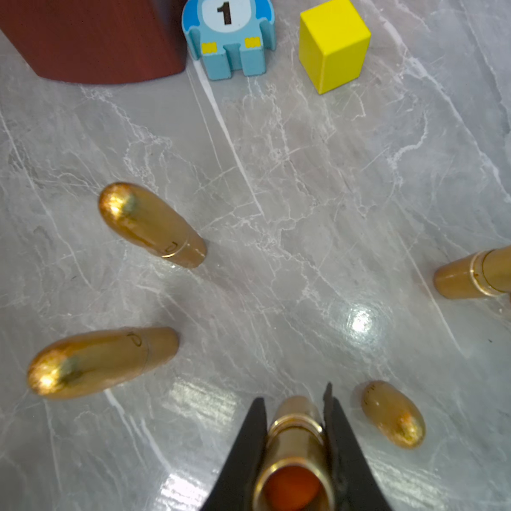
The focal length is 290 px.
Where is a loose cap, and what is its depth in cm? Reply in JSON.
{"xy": [393, 413], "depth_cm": 11.4}
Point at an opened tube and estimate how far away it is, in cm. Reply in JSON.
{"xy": [494, 270], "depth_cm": 11.4}
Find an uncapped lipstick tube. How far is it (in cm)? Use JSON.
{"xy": [294, 447], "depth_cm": 6.5}
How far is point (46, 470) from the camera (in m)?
0.137
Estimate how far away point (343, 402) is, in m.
0.145
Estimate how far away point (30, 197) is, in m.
0.164
